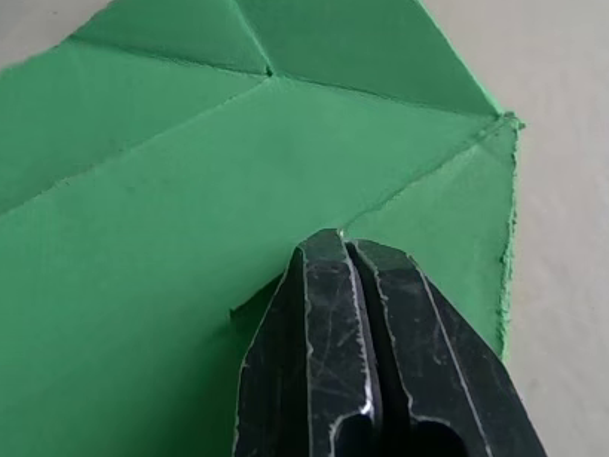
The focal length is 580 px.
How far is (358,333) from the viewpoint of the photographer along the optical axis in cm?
6.7

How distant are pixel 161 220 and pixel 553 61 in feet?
0.297

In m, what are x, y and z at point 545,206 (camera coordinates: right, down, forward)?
(0.045, -0.004, 0.108)

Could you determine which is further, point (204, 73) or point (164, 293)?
point (204, 73)

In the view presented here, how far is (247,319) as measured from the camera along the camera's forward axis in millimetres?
100

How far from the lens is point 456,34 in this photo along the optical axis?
0.425 feet

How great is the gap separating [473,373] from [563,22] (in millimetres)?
100

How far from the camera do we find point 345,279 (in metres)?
0.079

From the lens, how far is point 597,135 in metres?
0.116

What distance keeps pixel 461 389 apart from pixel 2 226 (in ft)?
0.291

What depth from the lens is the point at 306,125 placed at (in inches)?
4.72

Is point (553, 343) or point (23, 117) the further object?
point (23, 117)

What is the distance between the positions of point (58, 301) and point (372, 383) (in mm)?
64

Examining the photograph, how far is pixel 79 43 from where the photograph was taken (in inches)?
5.20

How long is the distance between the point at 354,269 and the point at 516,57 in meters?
0.072

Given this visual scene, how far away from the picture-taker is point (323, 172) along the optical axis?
115mm

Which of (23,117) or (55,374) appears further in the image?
(23,117)

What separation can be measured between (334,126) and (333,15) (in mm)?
32

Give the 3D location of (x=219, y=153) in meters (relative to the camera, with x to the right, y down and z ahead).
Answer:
(-0.017, -0.015, 0.116)

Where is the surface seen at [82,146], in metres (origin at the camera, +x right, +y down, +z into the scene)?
(-0.045, -0.017, 0.118)

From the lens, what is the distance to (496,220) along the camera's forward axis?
0.108m
